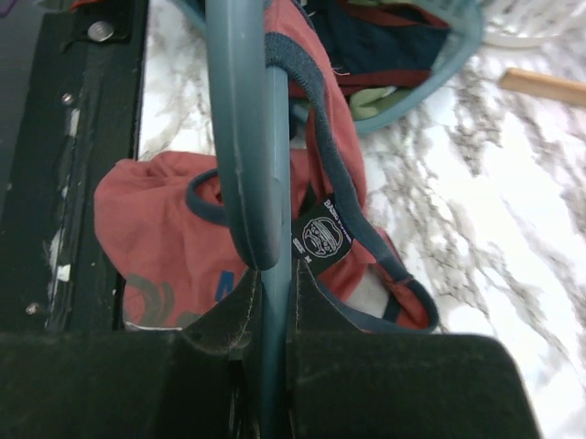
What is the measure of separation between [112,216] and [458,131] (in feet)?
1.272

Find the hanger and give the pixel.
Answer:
[242,136]

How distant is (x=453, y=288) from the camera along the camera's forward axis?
36.6cm

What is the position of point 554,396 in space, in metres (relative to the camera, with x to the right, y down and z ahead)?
(0.243, 0.165, 0.334)

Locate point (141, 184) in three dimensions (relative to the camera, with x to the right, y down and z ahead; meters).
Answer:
(-0.139, -0.033, 0.322)

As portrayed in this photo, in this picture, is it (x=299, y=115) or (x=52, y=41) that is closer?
(x=299, y=115)

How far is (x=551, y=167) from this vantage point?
0.415 meters

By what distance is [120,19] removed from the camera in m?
0.455

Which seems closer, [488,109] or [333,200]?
[333,200]

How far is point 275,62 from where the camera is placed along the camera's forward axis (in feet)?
0.463

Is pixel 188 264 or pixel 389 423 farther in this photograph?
pixel 188 264

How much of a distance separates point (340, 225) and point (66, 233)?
30.4 cm

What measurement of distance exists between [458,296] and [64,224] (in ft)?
1.358

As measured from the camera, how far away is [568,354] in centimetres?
34.9

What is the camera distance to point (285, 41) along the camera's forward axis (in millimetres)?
145

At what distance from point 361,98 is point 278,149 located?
286 millimetres

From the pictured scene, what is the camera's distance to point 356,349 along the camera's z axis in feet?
0.108

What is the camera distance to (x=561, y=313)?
0.362m
